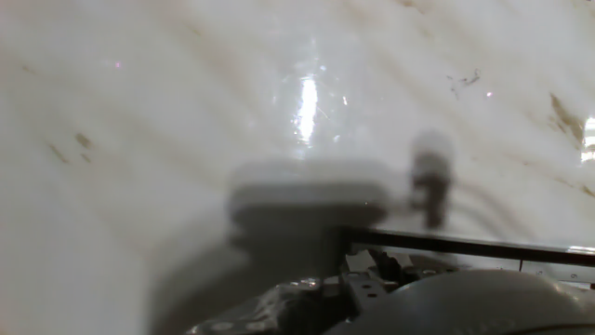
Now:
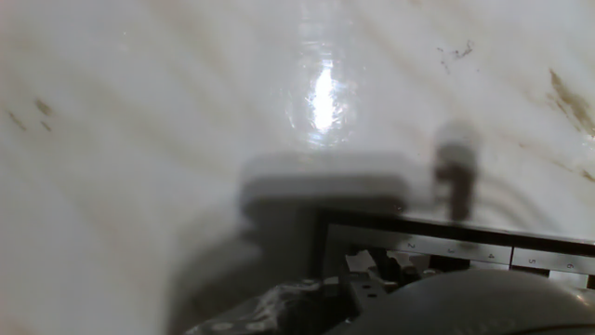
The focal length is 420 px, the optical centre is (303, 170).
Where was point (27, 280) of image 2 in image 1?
[69, 302]
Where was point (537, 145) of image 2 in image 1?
[541, 163]
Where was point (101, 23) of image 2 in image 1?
[136, 61]
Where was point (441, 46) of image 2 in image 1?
[450, 74]
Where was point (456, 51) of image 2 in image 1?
[464, 79]
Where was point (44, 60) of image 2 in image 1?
[82, 96]
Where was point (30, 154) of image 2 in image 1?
[70, 184]
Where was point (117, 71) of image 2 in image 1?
[152, 104]
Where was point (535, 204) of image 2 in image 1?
[540, 217]
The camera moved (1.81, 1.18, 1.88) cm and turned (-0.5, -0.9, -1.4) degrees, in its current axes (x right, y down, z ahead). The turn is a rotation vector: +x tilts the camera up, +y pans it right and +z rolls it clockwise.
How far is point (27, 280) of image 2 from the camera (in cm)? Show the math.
Match in image 1: (69, 302)
Lens distortion: small
With the camera's turn undone = (69, 302) rotated by (0.5, 0.9, 1.4) degrees = (75, 291)
Disparity in x = 75 - 27 = 48 px
Pixels from centre = 75 - 303 = -228 px
Depth = (focal length * move right - pixels from centre * move ahead) / disparity = (420 * 1.81 - (-228) * 1.88) / 48 = (760.2 - (-428.64)) / 48 = 1188.84 / 48 = 24.8 cm
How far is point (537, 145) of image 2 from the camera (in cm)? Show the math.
Match in image 1: (541, 163)
Lens distortion: small
With the camera's turn undone = (541, 163) rotated by (0.5, 0.9, 1.4) degrees = (550, 165)
Disparity in y = 165 - 145 = 20 px
Pixels from centre = 165 - 170 = -5 px
Depth = (focal length * move down - pixels from centre * move ahead) / disparity = (420 * 1.18 - (-5) * 1.88) / 20 = (495.6 - (-9.4)) / 20 = 505 / 20 = 25.2 cm
